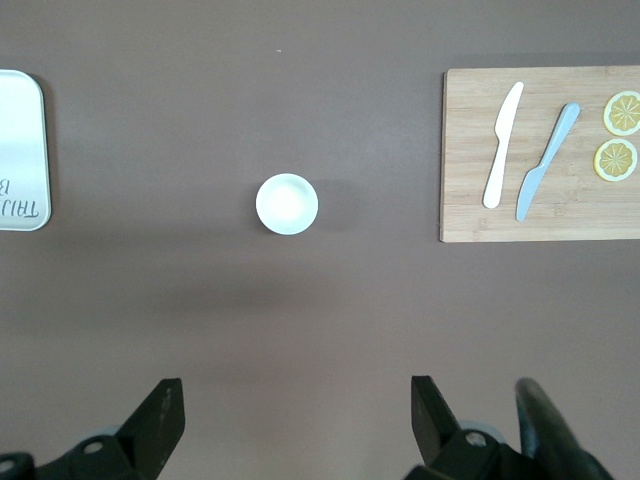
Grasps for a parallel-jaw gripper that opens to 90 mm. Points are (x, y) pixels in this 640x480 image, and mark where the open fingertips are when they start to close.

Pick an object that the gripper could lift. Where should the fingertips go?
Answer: [[271, 174], [307, 231]]

